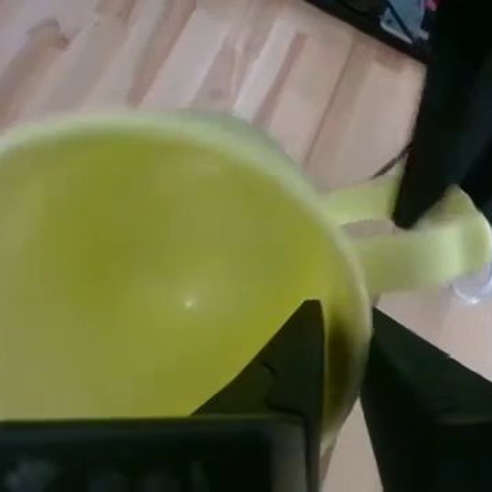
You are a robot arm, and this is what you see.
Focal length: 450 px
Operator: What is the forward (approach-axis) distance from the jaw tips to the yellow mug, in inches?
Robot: 0.5 in
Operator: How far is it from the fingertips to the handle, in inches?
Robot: 1.0 in
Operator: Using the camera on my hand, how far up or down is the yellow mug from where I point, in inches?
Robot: down: 0.5 in
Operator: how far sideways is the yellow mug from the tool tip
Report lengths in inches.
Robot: left: 3.5 in
